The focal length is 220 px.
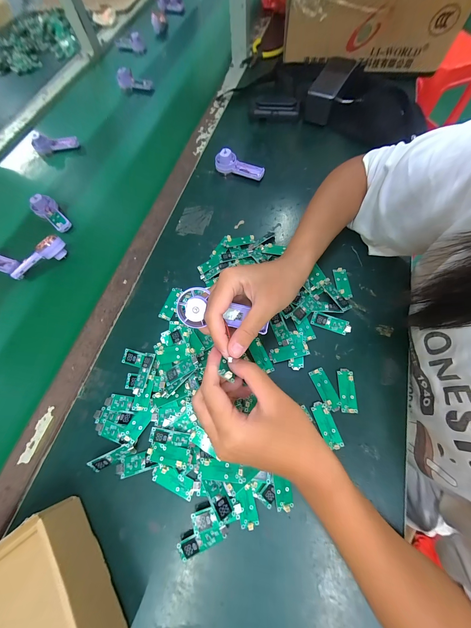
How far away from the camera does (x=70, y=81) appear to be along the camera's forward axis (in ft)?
1.863

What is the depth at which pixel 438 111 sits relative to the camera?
1.053m

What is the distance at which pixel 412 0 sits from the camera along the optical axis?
39.6cm

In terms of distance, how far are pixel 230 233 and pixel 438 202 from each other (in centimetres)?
26.0

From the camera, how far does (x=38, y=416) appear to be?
276mm

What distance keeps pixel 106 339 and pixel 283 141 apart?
1.612 ft

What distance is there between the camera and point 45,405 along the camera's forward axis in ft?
0.922

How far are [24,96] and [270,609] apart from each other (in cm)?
114.7

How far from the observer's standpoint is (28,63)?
57.7 cm

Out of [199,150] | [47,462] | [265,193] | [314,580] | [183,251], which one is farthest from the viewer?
[199,150]

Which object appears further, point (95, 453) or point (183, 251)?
point (183, 251)

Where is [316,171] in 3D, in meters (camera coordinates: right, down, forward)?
(0.150, -0.262, 0.406)

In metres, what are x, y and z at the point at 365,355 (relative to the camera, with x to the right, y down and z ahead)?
(0.171, 0.055, 0.290)

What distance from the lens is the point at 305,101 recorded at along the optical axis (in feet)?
1.420

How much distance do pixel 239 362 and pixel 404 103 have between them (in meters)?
0.549

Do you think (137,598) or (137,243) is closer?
(137,598)

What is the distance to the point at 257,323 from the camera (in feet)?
0.664

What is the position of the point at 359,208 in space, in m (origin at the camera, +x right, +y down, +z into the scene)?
(0.171, -0.145, 0.304)

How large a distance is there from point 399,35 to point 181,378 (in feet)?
2.494

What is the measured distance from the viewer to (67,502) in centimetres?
23.1

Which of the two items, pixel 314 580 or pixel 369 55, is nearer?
pixel 314 580

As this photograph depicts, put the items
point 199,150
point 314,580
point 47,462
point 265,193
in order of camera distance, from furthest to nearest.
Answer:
point 199,150 > point 265,193 > point 47,462 > point 314,580

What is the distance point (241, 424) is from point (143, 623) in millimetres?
234
